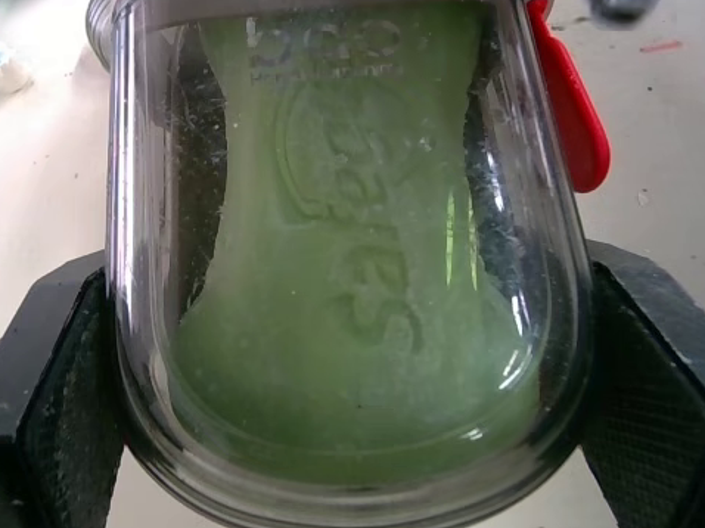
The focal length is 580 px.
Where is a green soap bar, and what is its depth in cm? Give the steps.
Pixel: (345, 347)
Opposite edges: (325, 12), (362, 483)
Size in pixels = √((362 − 325)² + (483 − 12)²) = 472 px
Real size ≈ 6.2 cm
Depth = focal length × real size / size in pixels = 580 × 6.2 / 472 = 7.6 cm
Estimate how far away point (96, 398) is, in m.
0.074
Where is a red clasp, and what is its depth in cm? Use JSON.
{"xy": [586, 143], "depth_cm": 9.2}
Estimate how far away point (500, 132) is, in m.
0.078
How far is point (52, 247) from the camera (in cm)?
20.3
